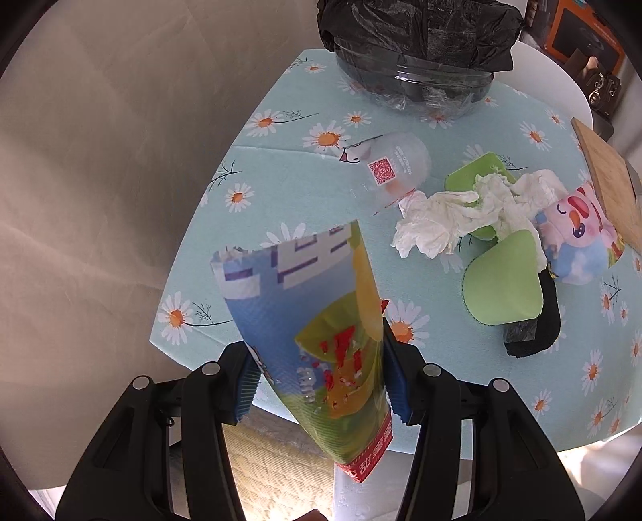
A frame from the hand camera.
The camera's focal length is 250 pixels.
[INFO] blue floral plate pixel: Not in view.
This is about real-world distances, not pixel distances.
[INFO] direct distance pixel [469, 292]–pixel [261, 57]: 789 mm.
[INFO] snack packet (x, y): [317, 321]
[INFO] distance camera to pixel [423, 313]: 211 mm.
